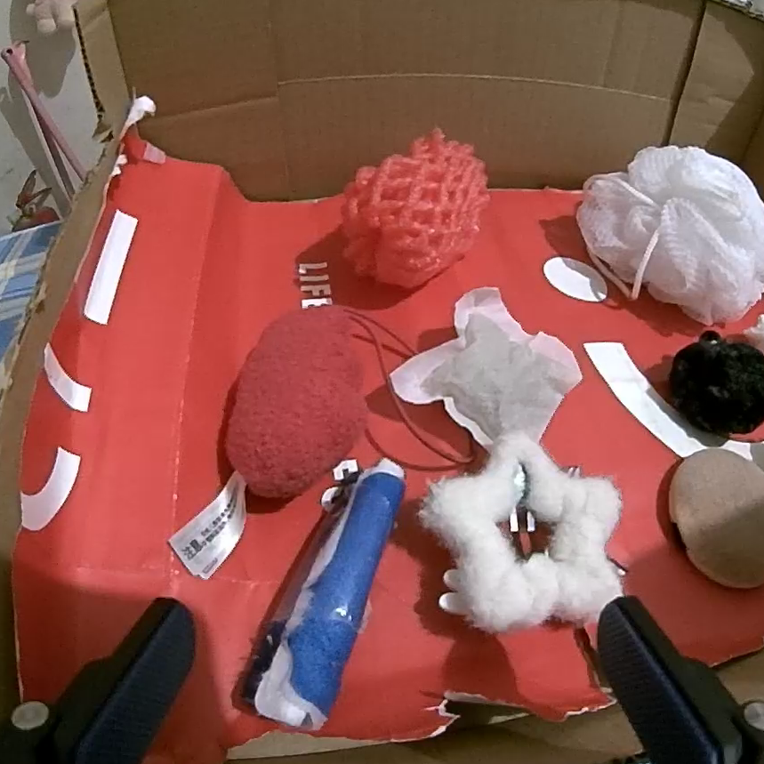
Do you think the black scrunchie or the blue roll located at 306,645 is closer to the camera?
A. the black scrunchie
B. the blue roll
B
For my lab report, what is the width of the red sponge located at 296,420?
A. 0.4 cm
B. 1.9 cm
C. 0.9 cm
D. 3.9 cm
D
Would you say the red sheet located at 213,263 or the red sponge located at 296,420 is farther from the camera?
A. the red sponge
B. the red sheet
B
I'd like the distance from the camera to the box.
A. 14.0 cm
B. 19.6 cm
B
